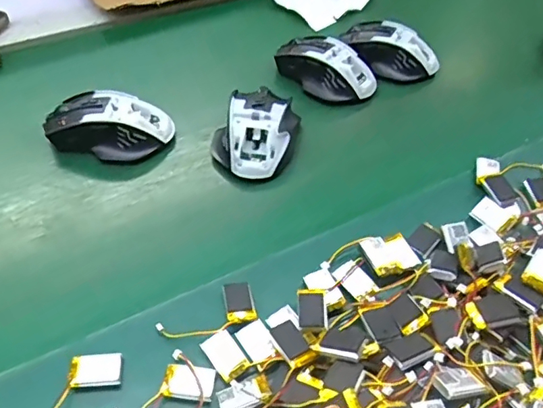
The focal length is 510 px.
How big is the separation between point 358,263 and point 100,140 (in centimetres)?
25.8

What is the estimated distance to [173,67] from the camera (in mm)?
799

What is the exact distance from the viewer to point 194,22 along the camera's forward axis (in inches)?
29.42

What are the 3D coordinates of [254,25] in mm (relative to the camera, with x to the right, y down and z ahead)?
(-24, -251, 722)

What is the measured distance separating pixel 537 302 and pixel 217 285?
0.22 metres

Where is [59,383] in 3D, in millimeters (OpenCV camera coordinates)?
(-134, 113, 325)

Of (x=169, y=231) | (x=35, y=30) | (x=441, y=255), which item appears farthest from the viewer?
(x=35, y=30)

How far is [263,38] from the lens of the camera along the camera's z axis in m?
0.73

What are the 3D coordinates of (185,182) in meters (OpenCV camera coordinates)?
(-0.078, -0.020, 0.467)

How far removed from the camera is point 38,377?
327mm

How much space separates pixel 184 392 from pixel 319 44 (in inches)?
15.26

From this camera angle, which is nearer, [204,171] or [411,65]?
[204,171]

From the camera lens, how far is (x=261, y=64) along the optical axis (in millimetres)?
761

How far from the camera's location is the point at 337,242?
0.50 m

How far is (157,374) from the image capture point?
33.4cm

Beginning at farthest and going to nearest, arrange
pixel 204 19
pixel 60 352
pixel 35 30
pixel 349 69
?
1. pixel 204 19
2. pixel 35 30
3. pixel 349 69
4. pixel 60 352

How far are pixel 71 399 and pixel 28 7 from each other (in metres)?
0.54

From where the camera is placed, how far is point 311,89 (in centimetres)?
55.7

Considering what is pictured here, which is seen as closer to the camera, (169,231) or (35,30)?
(169,231)

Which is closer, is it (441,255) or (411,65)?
(441,255)

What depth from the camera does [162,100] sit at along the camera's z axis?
2.720 feet

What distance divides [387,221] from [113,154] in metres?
0.26

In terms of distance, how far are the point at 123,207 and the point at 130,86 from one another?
0.43m
